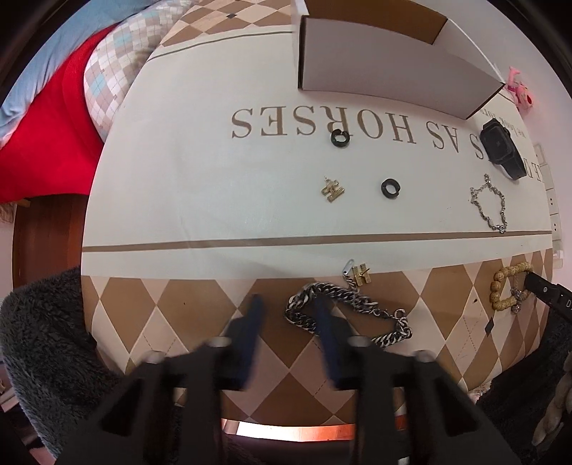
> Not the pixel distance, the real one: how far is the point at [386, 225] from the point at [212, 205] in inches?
4.5 in
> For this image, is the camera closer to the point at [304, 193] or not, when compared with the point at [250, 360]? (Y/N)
N
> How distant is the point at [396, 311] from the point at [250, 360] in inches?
4.0 in
